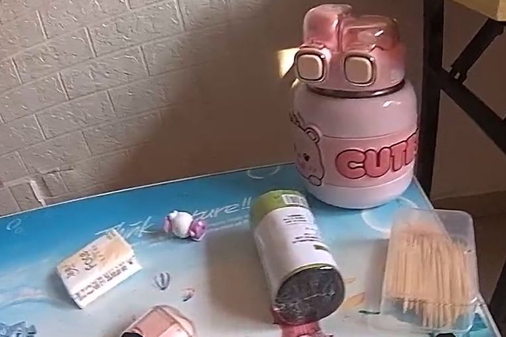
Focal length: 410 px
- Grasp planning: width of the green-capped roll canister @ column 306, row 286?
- about 4.3 centimetres
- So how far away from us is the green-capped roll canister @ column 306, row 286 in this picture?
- about 23.8 centimetres
